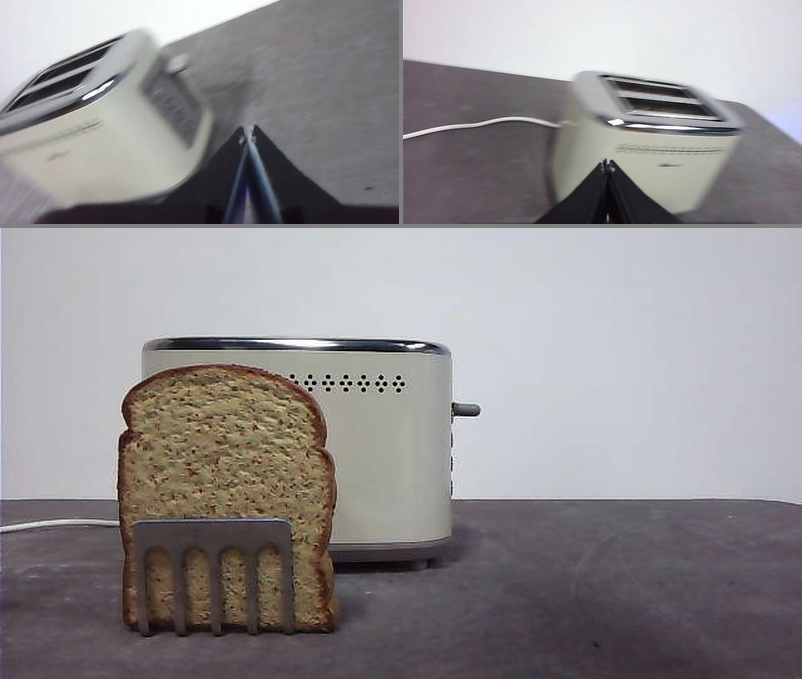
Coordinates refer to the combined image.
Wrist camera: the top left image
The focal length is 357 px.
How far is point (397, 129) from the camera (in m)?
0.38
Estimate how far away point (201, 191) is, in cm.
8.4
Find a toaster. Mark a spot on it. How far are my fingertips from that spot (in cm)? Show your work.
Where the fingertips would meet: at (251, 152), depth ≈ 12.3 cm
Toaster: at (92, 131), depth ≈ 38.8 cm
Ahead = object depth - fingertip depth = 38.8 - 12.3 = 26.5 cm
Right of the fingertips ≈ -16.9 cm
Down from the fingertips ≈ 4.1 cm
Distance = √(ahead² + right² + down²) = √(26.5² + (-16.9)² + 4.1²) = 31.7 cm
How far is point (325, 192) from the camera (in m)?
0.08
